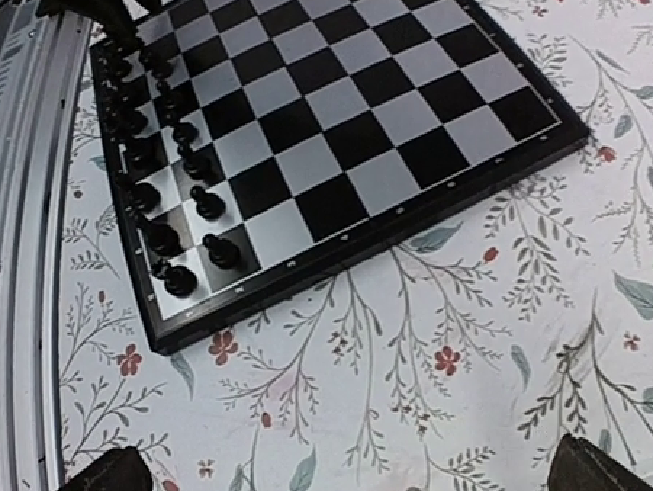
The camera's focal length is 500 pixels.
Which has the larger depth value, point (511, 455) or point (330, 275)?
point (330, 275)
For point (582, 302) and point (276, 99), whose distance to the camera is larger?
point (276, 99)
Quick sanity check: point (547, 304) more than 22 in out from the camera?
No.
